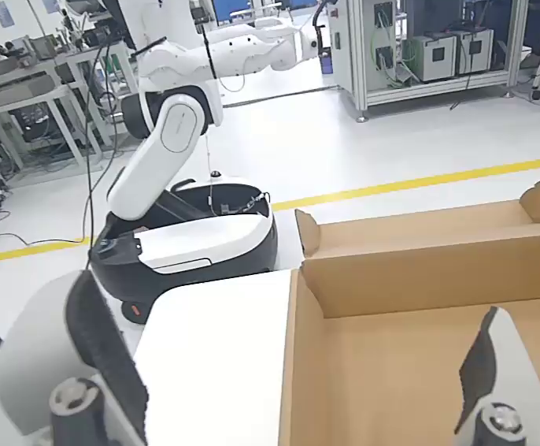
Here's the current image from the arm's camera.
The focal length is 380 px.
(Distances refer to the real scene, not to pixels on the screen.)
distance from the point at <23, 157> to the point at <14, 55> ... 0.93 m
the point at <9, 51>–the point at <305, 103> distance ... 2.94 m
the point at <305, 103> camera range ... 3.66 m
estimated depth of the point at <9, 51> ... 3.95 m
